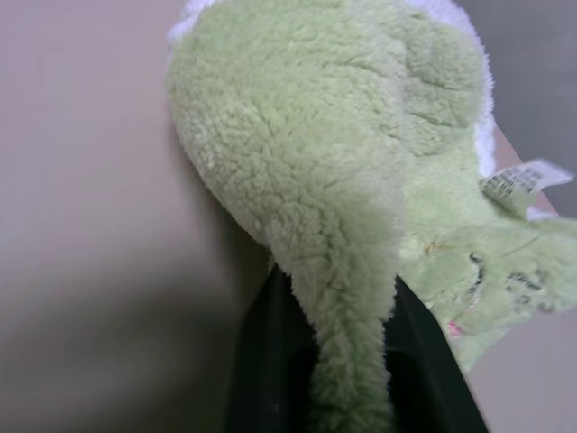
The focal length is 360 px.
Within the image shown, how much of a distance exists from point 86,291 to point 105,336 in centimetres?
1.3

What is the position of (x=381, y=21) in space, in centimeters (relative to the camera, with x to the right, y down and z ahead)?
(2.2, -4.7, 8.5)

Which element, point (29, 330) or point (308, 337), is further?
point (29, 330)

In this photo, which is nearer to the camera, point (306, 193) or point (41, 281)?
point (306, 193)

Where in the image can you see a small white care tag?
[523,184]

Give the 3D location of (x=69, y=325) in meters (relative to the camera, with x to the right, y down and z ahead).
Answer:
(-0.058, 0.028, 0.093)

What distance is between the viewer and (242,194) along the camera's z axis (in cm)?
7.3

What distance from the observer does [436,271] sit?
113 millimetres

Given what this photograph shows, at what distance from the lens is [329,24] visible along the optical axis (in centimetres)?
7.6

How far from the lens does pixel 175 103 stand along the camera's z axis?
80mm

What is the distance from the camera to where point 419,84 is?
105 millimetres

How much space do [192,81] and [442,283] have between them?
0.091 metres

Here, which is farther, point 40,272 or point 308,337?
point 40,272

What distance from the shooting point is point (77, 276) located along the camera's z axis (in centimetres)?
9.7

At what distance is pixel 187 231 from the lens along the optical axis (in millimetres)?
116

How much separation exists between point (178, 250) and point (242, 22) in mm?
69

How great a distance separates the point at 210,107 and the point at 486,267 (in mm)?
93

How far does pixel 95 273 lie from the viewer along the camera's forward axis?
0.100 metres

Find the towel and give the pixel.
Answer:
[360,179]
